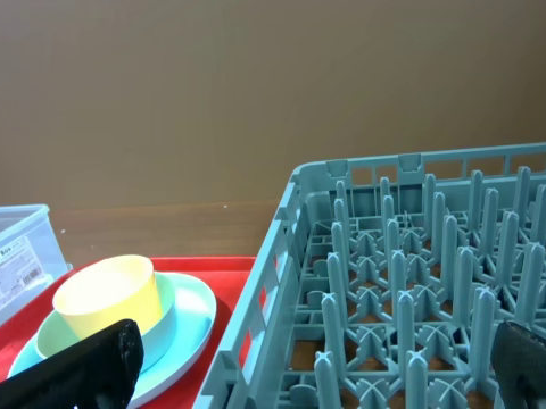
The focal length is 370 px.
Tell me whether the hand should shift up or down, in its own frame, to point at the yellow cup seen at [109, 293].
Down
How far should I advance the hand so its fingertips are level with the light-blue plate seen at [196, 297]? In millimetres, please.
237 mm
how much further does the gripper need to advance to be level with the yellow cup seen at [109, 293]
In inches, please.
6.3 in
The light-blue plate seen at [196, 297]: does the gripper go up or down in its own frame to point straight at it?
Down
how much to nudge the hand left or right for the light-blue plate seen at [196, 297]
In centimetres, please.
Left: 12.8 cm
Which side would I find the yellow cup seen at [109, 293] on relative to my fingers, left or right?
Left
